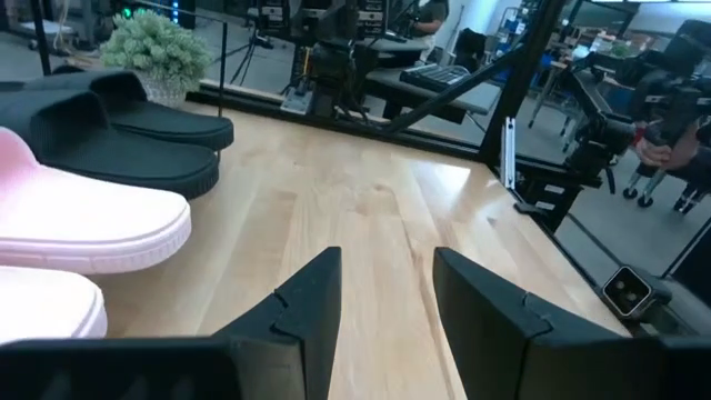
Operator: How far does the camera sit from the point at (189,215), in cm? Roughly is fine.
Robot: roughly 26 centimeters
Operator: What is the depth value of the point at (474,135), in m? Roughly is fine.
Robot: roughly 0.79 meters
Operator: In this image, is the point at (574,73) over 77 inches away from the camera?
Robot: no
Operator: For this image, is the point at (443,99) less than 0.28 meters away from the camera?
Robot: no
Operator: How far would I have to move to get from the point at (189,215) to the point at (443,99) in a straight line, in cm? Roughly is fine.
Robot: roughly 55 centimeters
